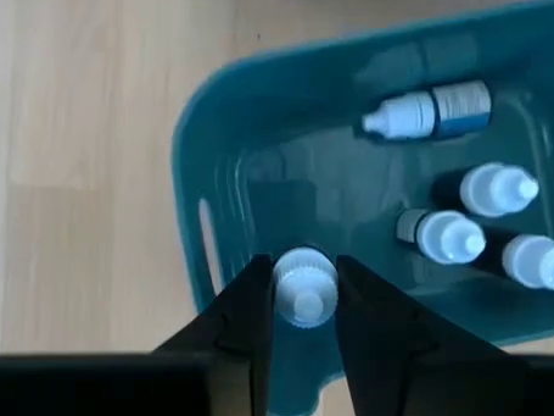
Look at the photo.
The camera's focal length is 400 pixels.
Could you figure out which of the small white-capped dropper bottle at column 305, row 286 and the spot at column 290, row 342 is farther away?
the spot at column 290, row 342
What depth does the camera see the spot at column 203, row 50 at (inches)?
~6.6in
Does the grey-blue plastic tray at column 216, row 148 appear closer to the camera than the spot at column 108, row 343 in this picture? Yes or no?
yes
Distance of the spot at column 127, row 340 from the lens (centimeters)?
~16.9cm
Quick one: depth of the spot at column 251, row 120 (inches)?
~5.7in
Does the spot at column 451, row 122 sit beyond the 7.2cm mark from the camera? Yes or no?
yes
